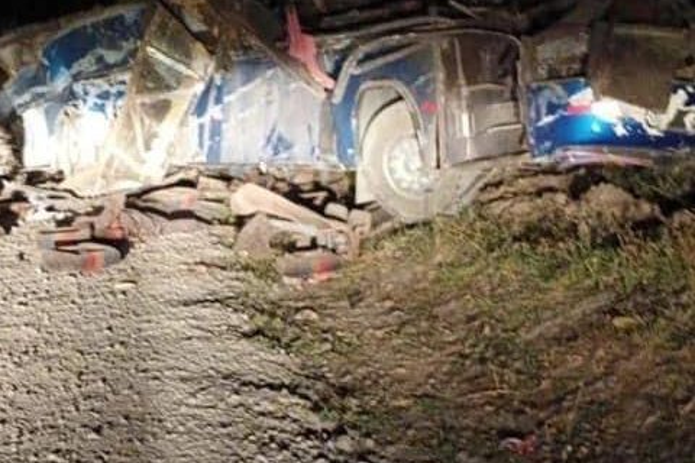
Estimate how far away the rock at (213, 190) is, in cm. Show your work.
Edges: (196, 184), (230, 193)
Physical size: about 32.9 cm
Size in the image = sqrt((230 - 196)^2 + (193 - 184)^2) = 35 px
Focal length: about 960 px
Distance from the camera = focal length * physical size / size in the image = 960 * 32.9 / 35 = 902.4 cm
